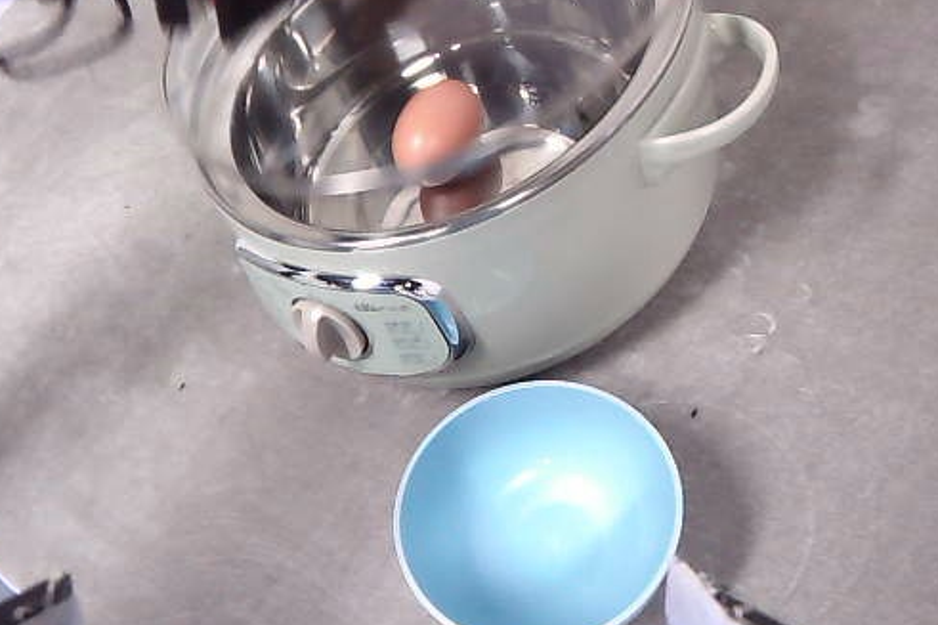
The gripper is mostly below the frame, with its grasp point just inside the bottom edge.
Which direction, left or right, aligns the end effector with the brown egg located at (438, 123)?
Right
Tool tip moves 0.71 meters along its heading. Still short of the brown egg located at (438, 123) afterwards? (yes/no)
No
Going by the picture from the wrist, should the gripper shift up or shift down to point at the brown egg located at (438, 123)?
Up
